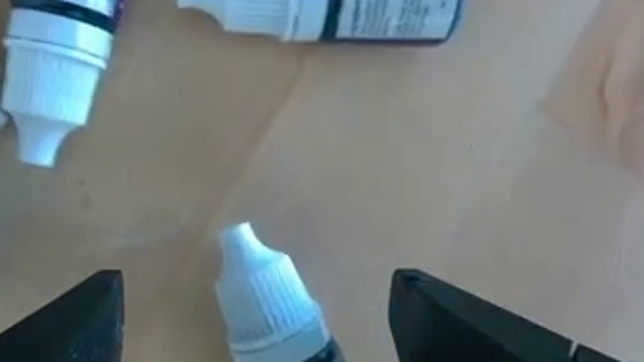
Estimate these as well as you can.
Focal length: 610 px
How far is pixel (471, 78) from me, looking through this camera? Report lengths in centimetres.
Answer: 12.9 cm.
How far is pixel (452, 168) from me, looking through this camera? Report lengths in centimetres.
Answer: 12.8 cm.
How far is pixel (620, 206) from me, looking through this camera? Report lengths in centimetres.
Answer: 13.6 cm.
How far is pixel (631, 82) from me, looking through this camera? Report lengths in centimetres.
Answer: 13.7 cm.
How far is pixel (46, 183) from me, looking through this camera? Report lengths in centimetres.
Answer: 10.9 cm.
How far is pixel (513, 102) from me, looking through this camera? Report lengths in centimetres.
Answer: 13.1 cm.
